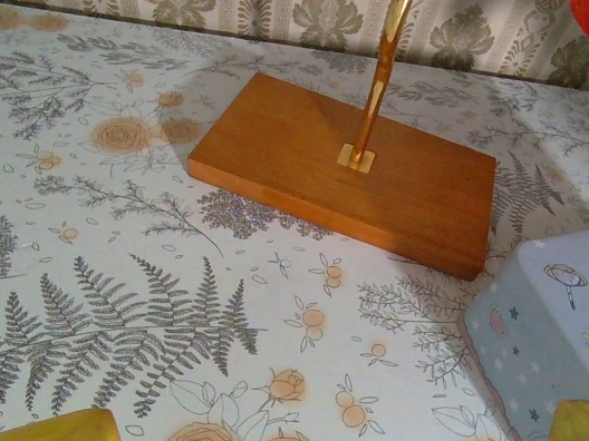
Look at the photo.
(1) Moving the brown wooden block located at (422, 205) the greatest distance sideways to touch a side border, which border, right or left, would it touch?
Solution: left
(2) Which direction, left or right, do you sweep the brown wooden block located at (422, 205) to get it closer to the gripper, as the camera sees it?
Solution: left
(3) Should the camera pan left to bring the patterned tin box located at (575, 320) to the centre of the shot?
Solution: no
